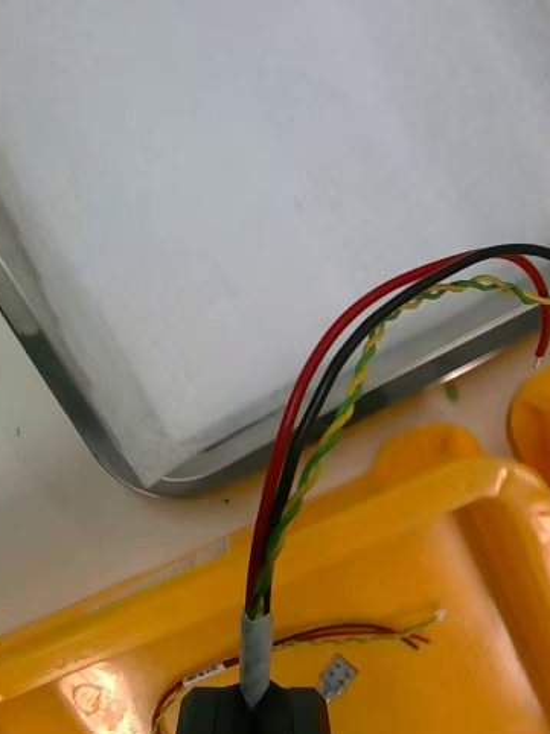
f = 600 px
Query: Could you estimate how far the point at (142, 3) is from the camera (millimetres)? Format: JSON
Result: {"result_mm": 229}
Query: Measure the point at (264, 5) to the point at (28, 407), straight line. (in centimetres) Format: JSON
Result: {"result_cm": 18.7}
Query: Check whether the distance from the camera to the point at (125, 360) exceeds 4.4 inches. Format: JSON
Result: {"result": true}
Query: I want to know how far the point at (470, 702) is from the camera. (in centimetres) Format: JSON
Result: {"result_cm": 28.6}
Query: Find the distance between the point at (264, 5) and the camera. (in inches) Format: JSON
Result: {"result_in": 9.0}
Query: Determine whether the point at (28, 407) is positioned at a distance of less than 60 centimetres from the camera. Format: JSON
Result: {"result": true}
